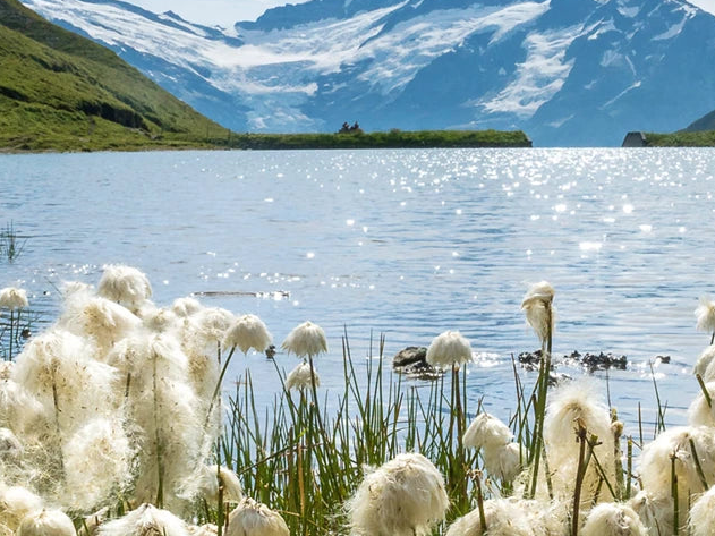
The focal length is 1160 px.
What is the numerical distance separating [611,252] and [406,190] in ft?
124

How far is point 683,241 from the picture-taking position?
34.0 meters

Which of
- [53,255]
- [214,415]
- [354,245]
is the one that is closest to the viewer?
[214,415]

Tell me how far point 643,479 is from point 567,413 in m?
0.28

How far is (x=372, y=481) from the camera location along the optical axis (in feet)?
8.83

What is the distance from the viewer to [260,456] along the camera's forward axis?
19.8 feet

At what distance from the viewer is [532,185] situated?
7832 centimetres

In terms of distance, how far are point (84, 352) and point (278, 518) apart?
4.54ft

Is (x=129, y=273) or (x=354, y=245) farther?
(x=354, y=245)

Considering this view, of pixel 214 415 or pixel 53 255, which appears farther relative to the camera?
pixel 53 255

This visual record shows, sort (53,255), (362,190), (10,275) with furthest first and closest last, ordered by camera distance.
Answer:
(362,190) → (53,255) → (10,275)

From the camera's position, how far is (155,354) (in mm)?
4204

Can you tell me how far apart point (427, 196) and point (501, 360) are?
155 feet

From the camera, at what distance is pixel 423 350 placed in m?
16.1

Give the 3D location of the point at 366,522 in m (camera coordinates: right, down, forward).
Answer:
(0.02, 0.59, 2.67)

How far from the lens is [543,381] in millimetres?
3755

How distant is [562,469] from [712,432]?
1.71 feet

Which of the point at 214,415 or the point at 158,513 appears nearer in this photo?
the point at 158,513

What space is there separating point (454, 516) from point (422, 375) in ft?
31.9

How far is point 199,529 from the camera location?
3251 millimetres

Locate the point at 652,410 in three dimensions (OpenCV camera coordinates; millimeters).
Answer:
(2977, 1443, 11493)

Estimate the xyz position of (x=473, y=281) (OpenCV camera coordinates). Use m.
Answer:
(2.59, 0.31, 25.64)

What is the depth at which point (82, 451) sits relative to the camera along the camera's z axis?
12.7ft
